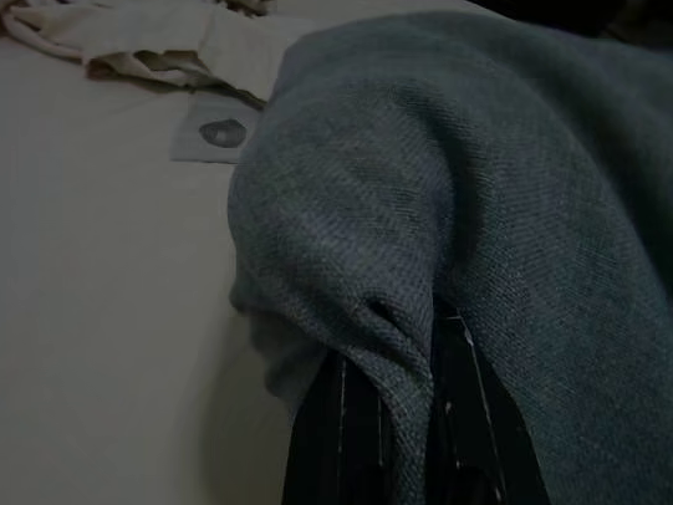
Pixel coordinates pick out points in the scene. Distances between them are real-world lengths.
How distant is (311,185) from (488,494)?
0.055 m

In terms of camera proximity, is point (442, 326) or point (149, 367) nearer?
point (442, 326)

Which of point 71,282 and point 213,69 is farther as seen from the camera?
point 213,69

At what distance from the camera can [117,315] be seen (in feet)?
1.318

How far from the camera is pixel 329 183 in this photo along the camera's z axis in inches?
3.53

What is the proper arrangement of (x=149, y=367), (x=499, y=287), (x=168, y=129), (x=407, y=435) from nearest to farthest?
(x=407, y=435) → (x=499, y=287) → (x=149, y=367) → (x=168, y=129)

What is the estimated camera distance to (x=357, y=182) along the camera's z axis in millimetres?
90

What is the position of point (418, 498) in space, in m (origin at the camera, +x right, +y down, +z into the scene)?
(0.012, 0.036, 0.074)

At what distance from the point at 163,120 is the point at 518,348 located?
0.553 meters

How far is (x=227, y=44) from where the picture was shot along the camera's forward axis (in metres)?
0.595

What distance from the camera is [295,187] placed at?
0.090m

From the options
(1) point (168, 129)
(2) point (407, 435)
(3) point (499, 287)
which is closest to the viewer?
(2) point (407, 435)

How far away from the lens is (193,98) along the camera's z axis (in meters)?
0.601

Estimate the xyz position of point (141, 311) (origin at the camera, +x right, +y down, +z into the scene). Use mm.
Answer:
(-151, 46, 408)

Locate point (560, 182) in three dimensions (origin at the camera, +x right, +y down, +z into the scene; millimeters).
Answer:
(47, -15, 106)

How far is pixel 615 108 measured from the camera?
0.118m

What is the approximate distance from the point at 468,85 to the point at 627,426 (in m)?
0.077

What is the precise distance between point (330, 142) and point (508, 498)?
0.066 metres

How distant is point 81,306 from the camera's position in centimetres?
40.5

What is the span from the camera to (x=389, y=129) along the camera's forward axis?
3.91 inches

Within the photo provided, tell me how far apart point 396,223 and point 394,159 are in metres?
0.015

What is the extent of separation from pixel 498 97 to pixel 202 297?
0.343m
